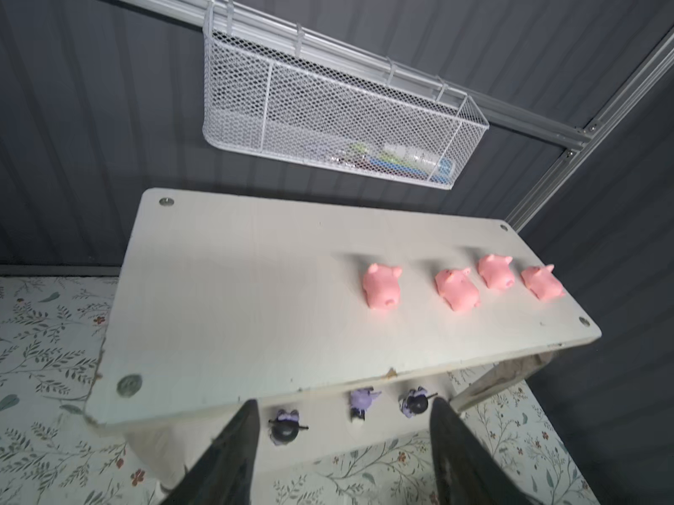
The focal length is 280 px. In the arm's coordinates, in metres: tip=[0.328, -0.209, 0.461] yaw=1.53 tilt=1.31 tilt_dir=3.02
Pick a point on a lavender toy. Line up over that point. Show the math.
Lavender toy: at (362, 402)
Where the gripper would land: (287, 485)
Gap right in the image ≈ 0.145 m
Gap up in the image ≈ 0.150 m
Image right, in the arm's axes = (cos(yaw), sin(yaw)) = (cos(1.53), sin(1.53)) = (0.041, 0.999)
Image up, in the arm's axes = (-sin(yaw), cos(yaw)) = (-0.999, 0.041)
Move = gap right × image right + gap up × image up = 0.145 × (0.041, 0.999) + 0.150 × (-0.999, 0.041) = (-0.144, 0.151) m
Target = tip + move = (0.328, -0.209) + (-0.144, 0.151) = (0.184, -0.058) m
Length of the move = √((-0.144)² + 0.151²) = 0.209 m
Lined up before moving (within 0.02 m)? 0.209 ≥ 0.02, so no
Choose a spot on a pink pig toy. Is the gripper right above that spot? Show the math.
Pink pig toy: at (457, 290)
Where the gripper would land: (287, 485)
Gap right in the image ≈ 0.146 m
Gap up in the image ≈ 0.150 m
Image right, in the arm's axes = (cos(yaw), sin(yaw)) = (cos(1.53), sin(1.53)) = (0.041, 0.999)
Image up, in the arm's axes = (-sin(yaw), cos(yaw)) = (-0.999, 0.041)
Move = gap right × image right + gap up × image up = 0.146 × (0.041, 0.999) + 0.150 × (-0.999, 0.041) = (-0.144, 0.152) m
Target = tip + move = (0.328, -0.209) + (-0.144, 0.152) = (0.184, -0.057) m
Length of the move = √((-0.144)² + 0.152²) = 0.209 m
Lined up (within 0.02 m)? 0.209 ≥ 0.02, so no
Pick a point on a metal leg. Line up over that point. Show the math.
Metal leg: at (513, 370)
Where the gripper would land: (287, 485)
Gap right in the image ≈ 0.342 m
Gap up in the image ≈ 0.166 m
Image right, in the arm's axes = (cos(yaw), sin(yaw)) = (cos(1.53), sin(1.53)) = (0.041, 0.999)
Image up, in the arm's axes = (-sin(yaw), cos(yaw)) = (-0.999, 0.041)
Move = gap right × image right + gap up × image up = 0.342 × (0.041, 0.999) + 0.166 × (-0.999, 0.041) = (-0.152, 0.348) m
Target = tip + move = (0.328, -0.209) + (-0.152, 0.348) = (0.176, 0.139) m
Length of the move = √((-0.152)² + 0.348²) = 0.380 m
Lined up before moving (within 0.02 m)? 0.380 ≥ 0.02, so no
